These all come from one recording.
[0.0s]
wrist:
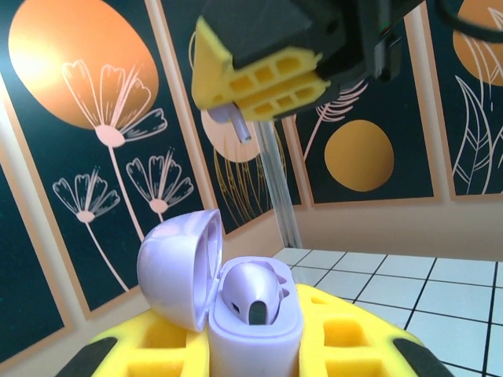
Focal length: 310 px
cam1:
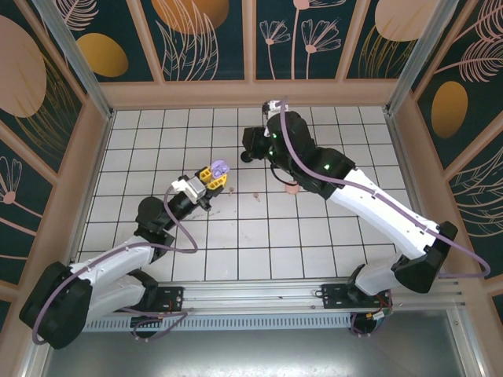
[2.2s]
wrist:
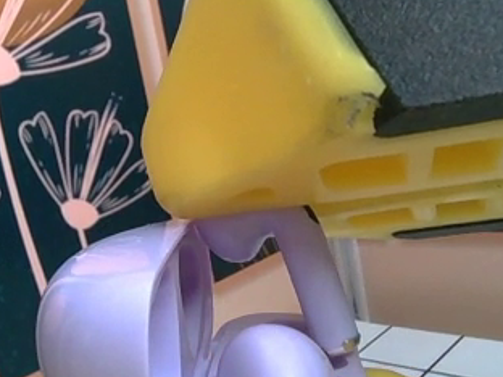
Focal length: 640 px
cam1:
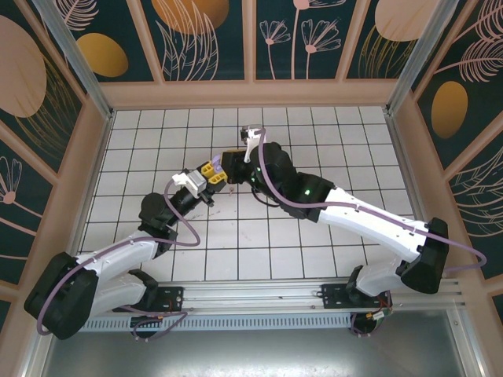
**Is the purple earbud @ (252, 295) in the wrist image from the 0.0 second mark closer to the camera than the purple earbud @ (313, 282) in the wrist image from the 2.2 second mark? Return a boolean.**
true

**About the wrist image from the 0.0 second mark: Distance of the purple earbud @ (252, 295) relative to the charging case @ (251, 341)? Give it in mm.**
8 millimeters

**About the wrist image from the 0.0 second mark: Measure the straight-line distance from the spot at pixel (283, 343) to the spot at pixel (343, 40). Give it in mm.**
125 millimeters

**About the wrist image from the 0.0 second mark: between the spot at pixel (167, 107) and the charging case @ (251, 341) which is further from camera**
the spot at pixel (167, 107)

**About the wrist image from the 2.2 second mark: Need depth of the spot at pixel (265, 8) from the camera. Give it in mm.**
67 millimeters

